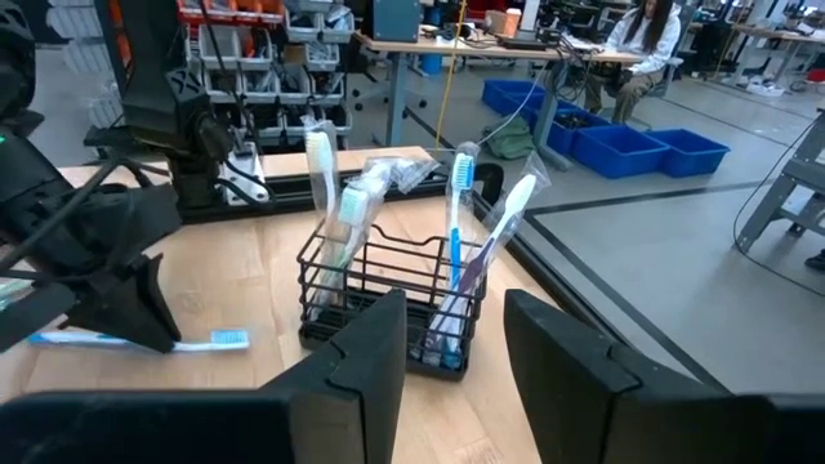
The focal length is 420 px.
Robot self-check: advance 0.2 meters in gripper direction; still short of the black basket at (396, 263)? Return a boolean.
true
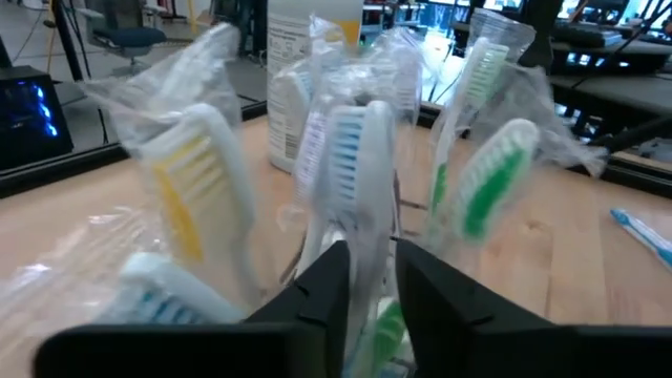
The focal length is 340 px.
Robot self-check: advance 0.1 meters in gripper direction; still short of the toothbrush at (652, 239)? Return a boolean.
true
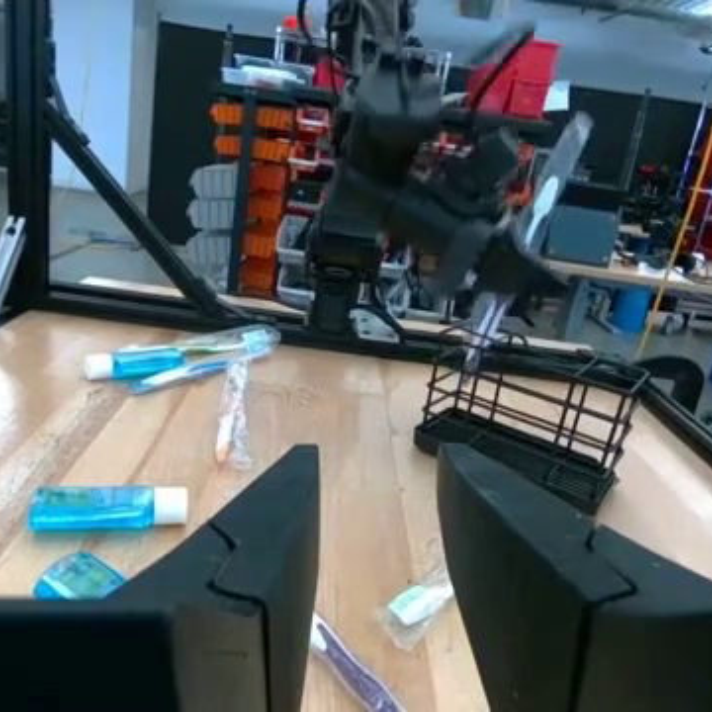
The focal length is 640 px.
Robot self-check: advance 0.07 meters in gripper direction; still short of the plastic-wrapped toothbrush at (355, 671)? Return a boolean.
true
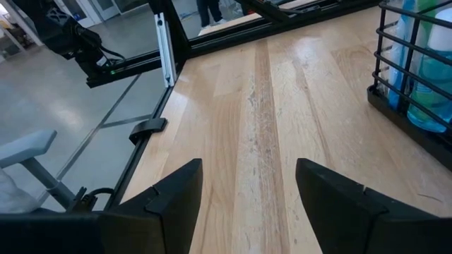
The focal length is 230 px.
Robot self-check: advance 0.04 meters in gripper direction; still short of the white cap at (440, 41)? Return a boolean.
true
